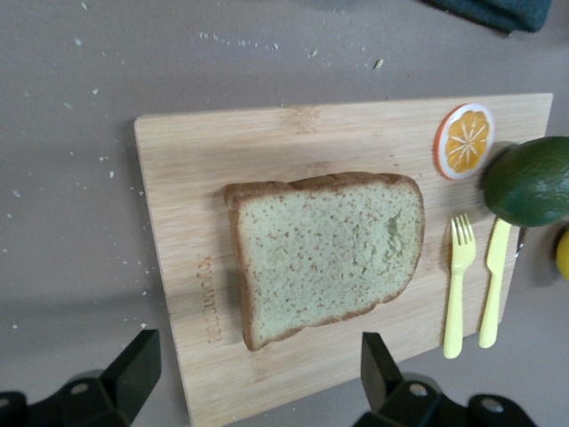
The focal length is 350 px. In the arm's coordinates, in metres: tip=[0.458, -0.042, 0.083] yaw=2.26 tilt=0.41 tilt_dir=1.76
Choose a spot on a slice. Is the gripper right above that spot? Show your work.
Slice: pixel (329, 245)
Going straight down, the gripper lands at: (228, 272)
Gap right in the image ~ 0.066 m
Gap up in the image ~ 0.017 m
Image right, in the arm's axes = (cos(yaw), sin(yaw)) = (cos(2.26), sin(2.26)) = (-0.636, 0.772)
Image up, in the arm's axes = (-sin(yaw), cos(yaw)) = (-0.772, -0.636)
Move = gap right * image right + gap up * image up = 0.066 * (-0.636, 0.772) + 0.017 * (-0.772, -0.636) = (-0.055, 0.040) m
Target = tip + move = (0.458, -0.042) + (-0.055, 0.040) = (0.403, -0.002) m
Length of the move = sqrt((-0.055)**2 + 0.040**2) = 0.068 m
Lined up (within 0.02 m)? 0.068 >= 0.02, so no
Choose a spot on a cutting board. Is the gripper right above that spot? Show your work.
Cutting board: pixel (194, 153)
Going straight down, the gripper lands at: (228, 272)
Gap right in the image ~ -0.015 m
Gap up in the image ~ 0.081 m
Image right, in the arm's axes = (cos(yaw), sin(yaw)) = (cos(2.26), sin(2.26)) = (-0.636, 0.772)
Image up, in the arm's axes = (-sin(yaw), cos(yaw)) = (-0.772, -0.636)
Move = gap right * image right + gap up * image up = -0.015 * (-0.636, 0.772) + 0.081 * (-0.772, -0.636) = (-0.053, -0.063) m
Target = tip + move = (0.458, -0.042) + (-0.053, -0.063) = (0.405, -0.105) m
Length of the move = sqrt((-0.053)**2 + (-0.063)**2) = 0.082 m
Lined up (within 0.02 m)? 0.082 >= 0.02, so no
